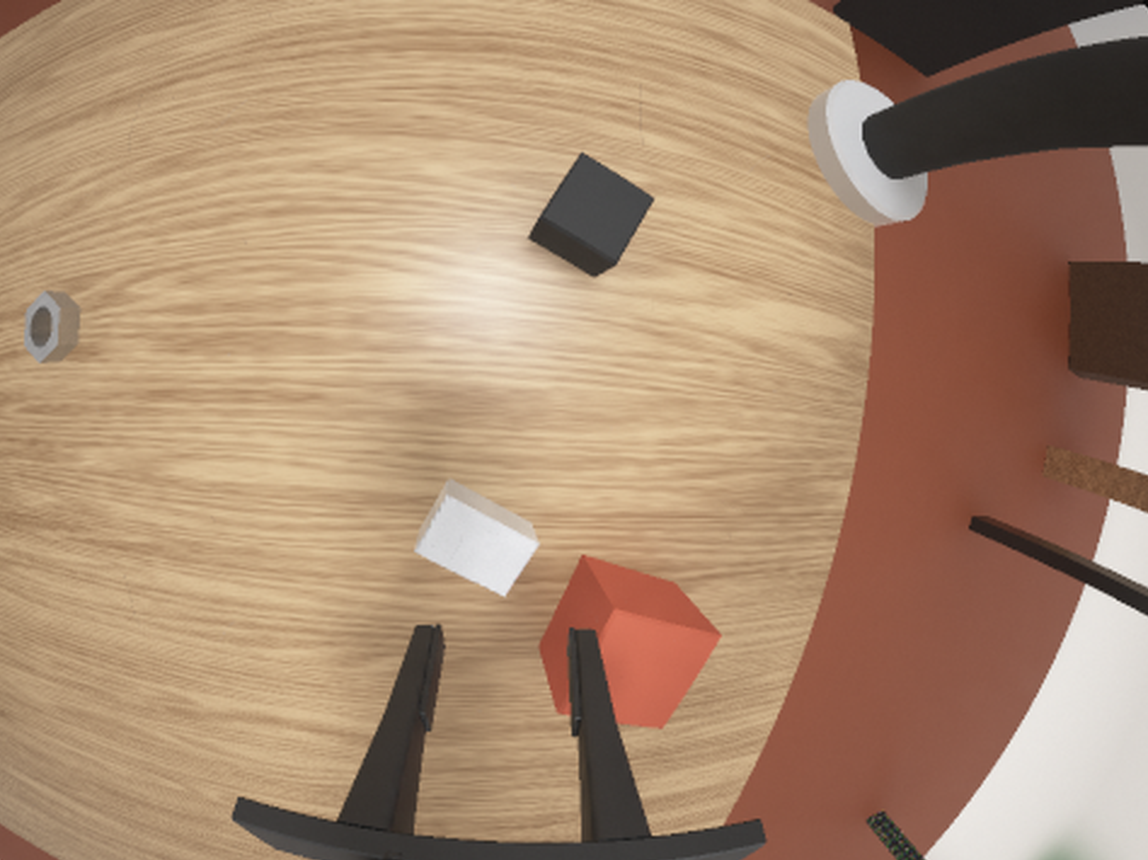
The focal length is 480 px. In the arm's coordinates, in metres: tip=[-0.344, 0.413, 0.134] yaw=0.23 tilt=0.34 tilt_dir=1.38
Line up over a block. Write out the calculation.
Block: at (475, 539)
Spot straight below the gripper: (491, 544)
Offset right in the image: about -0.006 m
Offset up in the image: about 0.002 m
Image right, in the arm's axes = (cos(yaw), sin(yaw)) = (cos(0.23), sin(0.23)) = (0.974, 0.228)
Image up, in the arm's axes = (-sin(yaw), cos(yaw)) = (-0.228, 0.974)
Move = offset right * image right + offset up * image up = -0.006 * (0.974, 0.228) + 0.002 * (-0.228, 0.974) = (-0.006, 0.001) m
Target = tip + move = (-0.344, 0.413) + (-0.006, 0.001) = (-0.350, 0.414) m
Length of the move = sqrt((-0.006)^2 + 0.001^2) = 0.006 m
Lined up already (within 0.02 m)? 0.006 < 0.02, so yes
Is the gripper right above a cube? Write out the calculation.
Cube: at (633, 640)
Spot straight below the gripper: (491, 544)
Offset right in the image: about 0.053 m
Offset up in the image: about -0.032 m
Image right, in the arm's axes = (cos(yaw), sin(yaw)) = (cos(0.23), sin(0.23)) = (0.974, 0.228)
Image up, in the arm's axes = (-sin(yaw), cos(yaw)) = (-0.228, 0.974)
Move = offset right * image right + offset up * image up = 0.053 * (0.974, 0.228) + (-0.032) * (-0.228, 0.974) = (0.059, -0.019) m
Target = tip + move = (-0.344, 0.413) + (0.059, -0.019) = (-0.285, 0.394) m
Length of the move = sqrt(0.059^2 + (-0.019)^2) = 0.062 m
Lined up (within 0.02 m)? 0.062 >= 0.02, so no
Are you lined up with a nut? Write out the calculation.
Nut: at (61, 333)
Spot straight below the gripper: (491, 544)
Offset right in the image: about -0.216 m
Offset up in the image: about 0.100 m
Image right, in the arm's axes = (cos(yaw), sin(yaw)) = (cos(0.23), sin(0.23)) = (0.974, 0.228)
Image up, in the arm's axes = (-sin(yaw), cos(yaw)) = (-0.228, 0.974)
Move = offset right * image right + offset up * image up = -0.216 * (0.974, 0.228) + 0.100 * (-0.228, 0.974) = (-0.233, 0.048) m
Target = tip + move = (-0.344, 0.413) + (-0.233, 0.048) = (-0.577, 0.461) m
Length of the move = sqrt((-0.233)^2 + 0.048^2) = 0.238 m
Lined up (within 0.02 m)? 0.238 >= 0.02, so no
